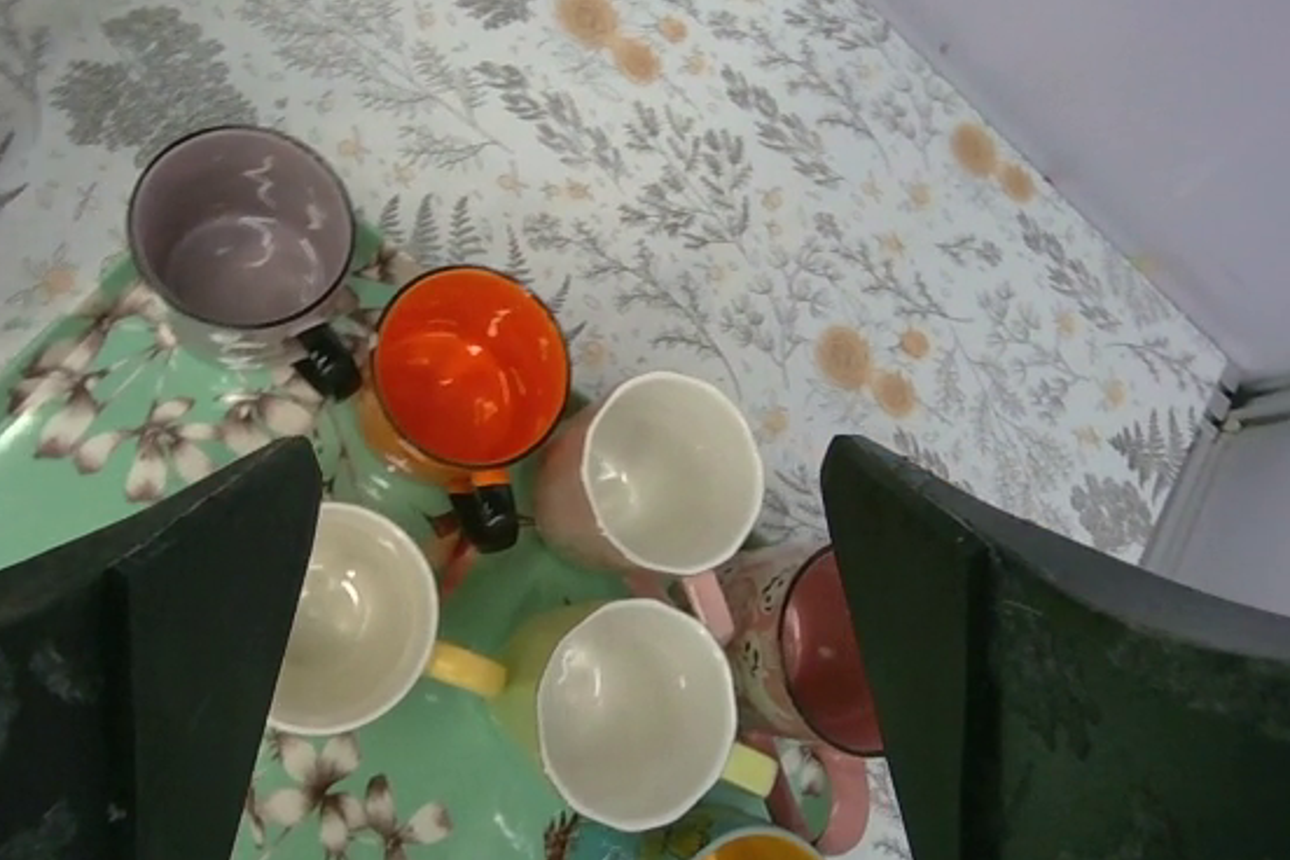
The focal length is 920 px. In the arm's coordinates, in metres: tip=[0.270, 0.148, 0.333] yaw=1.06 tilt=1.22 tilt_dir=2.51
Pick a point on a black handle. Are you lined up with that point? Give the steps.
Black handle: pixel (484, 508)
Spot straight below the gripper: (376, 578)
Gap right in the picture ≈ 0.042 m
Gap up in the picture ≈ 0.028 m
Picture right, in the arm's axes = (cos(yaw), sin(yaw)) = (cos(1.06), sin(1.06)) = (0.489, 0.872)
Picture up, in the arm's axes = (-sin(yaw), cos(yaw)) = (-0.872, 0.489)
Move = gap right * picture right + gap up * picture up = 0.042 * (0.489, 0.872) + 0.028 * (-0.872, 0.489) = (-0.004, 0.050) m
Goal = tip + move = (0.270, 0.148) + (-0.004, 0.050) = (0.266, 0.198) m
Length of the move = sqrt((-0.004)^2 + 0.050^2) = 0.050 m
Lined up (within 0.02 m)? 0.050 >= 0.02, so no
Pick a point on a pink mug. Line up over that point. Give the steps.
Pink mug: pixel (650, 477)
Spot straight below the gripper: (376, 578)
Gap right in the picture ≈ 0.131 m
Gap up in the picture ≈ 0.051 m
Picture right, in the arm's axes = (cos(yaw), sin(yaw)) = (cos(1.06), sin(1.06)) = (0.489, 0.872)
Picture up, in the arm's axes = (-sin(yaw), cos(yaw)) = (-0.872, 0.489)
Move = gap right * picture right + gap up * picture up = 0.131 * (0.489, 0.872) + 0.051 * (-0.872, 0.489) = (0.020, 0.139) m
Goal = tip + move = (0.270, 0.148) + (0.020, 0.139) = (0.290, 0.287) m
Length of the move = sqrt(0.020^2 + 0.139^2) = 0.140 m
Already lined up (within 0.02 m)? 0.140 >= 0.02, so no
